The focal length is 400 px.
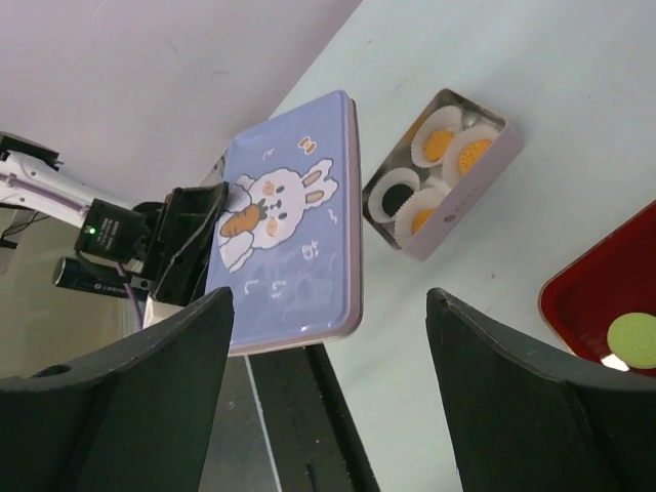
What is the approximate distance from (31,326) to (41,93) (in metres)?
1.211

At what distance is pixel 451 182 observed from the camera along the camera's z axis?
1.574ft

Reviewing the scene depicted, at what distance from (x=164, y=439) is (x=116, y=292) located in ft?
3.123

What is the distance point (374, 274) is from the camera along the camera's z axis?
0.548 m

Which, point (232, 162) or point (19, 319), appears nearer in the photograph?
point (232, 162)

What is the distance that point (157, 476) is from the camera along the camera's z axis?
0.086 meters

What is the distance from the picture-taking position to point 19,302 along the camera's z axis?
5.104 feet

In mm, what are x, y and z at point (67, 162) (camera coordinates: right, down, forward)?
(-547, -177, 816)

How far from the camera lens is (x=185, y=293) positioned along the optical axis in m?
0.346

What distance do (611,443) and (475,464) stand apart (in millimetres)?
52

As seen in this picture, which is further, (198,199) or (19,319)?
(19,319)

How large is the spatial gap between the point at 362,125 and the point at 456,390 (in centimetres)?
58.1

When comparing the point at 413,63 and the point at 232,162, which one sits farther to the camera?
the point at 413,63

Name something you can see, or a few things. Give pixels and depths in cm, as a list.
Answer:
- open tin [448, 168]: 48.3 cm

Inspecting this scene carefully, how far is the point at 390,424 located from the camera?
471mm

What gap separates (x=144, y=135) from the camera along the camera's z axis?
2.731ft

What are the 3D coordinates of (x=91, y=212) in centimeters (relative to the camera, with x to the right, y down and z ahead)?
(-23.3, -3.4, 38.4)

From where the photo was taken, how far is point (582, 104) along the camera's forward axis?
0.418m
